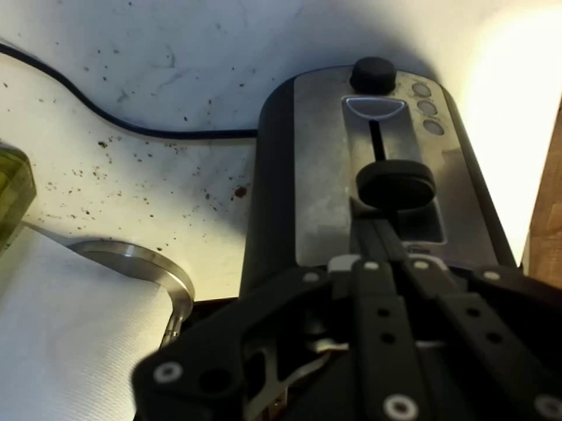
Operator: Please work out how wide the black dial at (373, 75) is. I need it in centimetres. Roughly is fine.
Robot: 3 centimetres
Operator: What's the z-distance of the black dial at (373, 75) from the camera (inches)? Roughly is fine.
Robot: 10 inches
